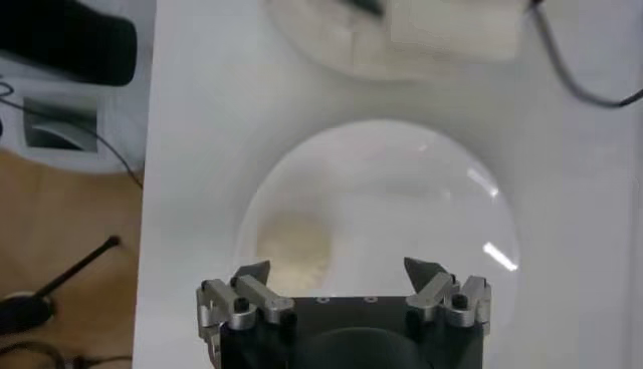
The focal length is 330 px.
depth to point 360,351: 13 cm
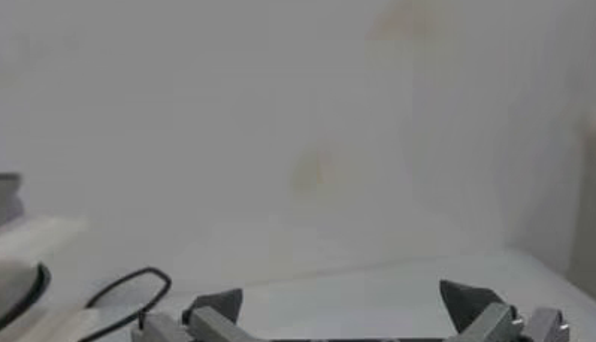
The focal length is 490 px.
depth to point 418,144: 65 cm
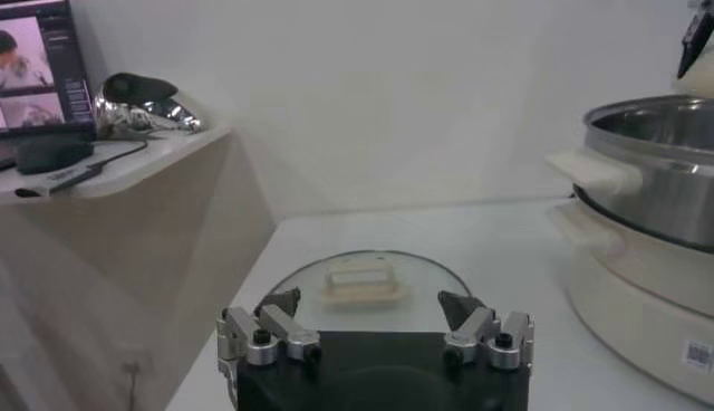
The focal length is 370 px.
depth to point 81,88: 68 cm
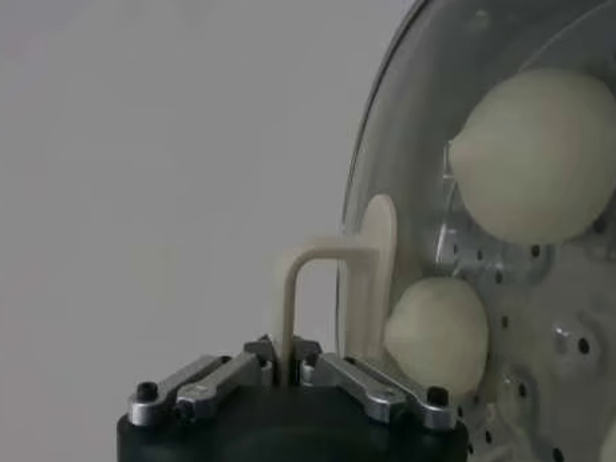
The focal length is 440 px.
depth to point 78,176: 46 cm
